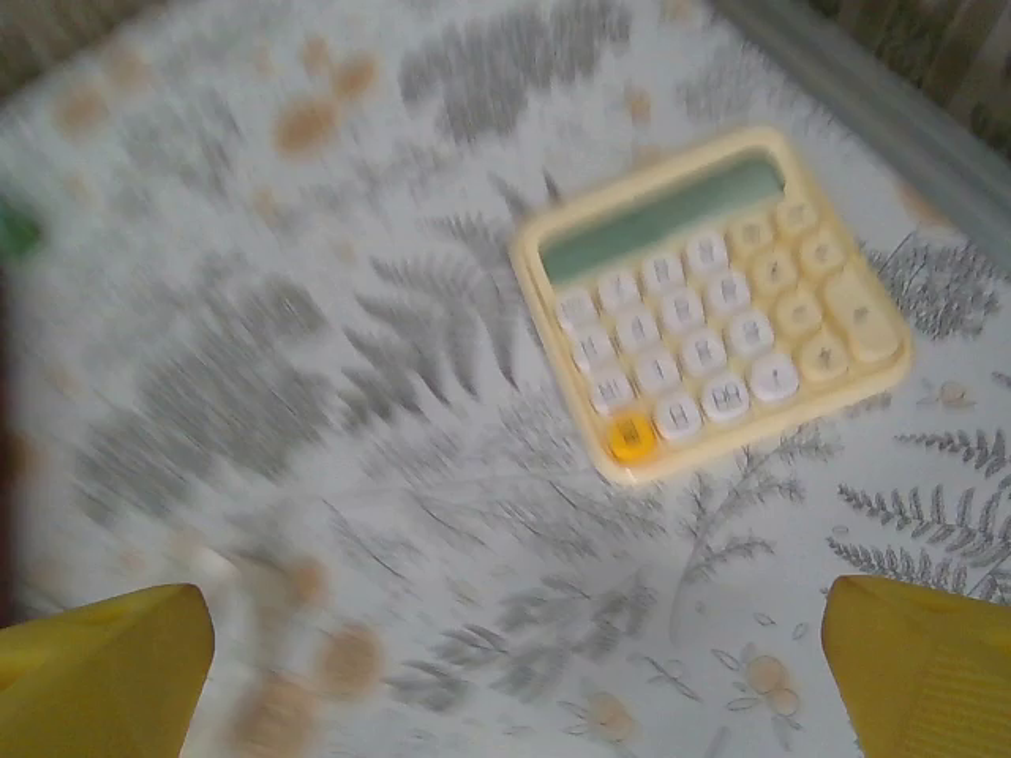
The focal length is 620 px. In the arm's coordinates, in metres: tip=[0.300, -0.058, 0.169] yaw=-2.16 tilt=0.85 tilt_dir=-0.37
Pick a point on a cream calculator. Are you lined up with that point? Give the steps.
Cream calculator: pixel (711, 302)
Where the gripper would land if it went straight down: (614, 618)
Offset right in the image: about 0.049 m
Offset up in the image: about 0.112 m
Image right, in the arm's axes = (cos(yaw), sin(yaw)) = (cos(-2.16), sin(-2.16)) = (-0.556, -0.831)
Image up, in the arm's axes = (-sin(yaw), cos(yaw)) = (0.831, -0.556)
Move = offset right * image right + offset up * image up = 0.049 * (-0.556, -0.831) + 0.112 * (0.831, -0.556) = (0.066, -0.103) m
New position = tip + move = (0.300, -0.058) + (0.066, -0.103) = (0.366, -0.161) m
Distance to move = sqrt(0.066^2 + (-0.103)^2) = 0.122 m
Lined up (within 0.02 m)? 0.122 >= 0.02, so no
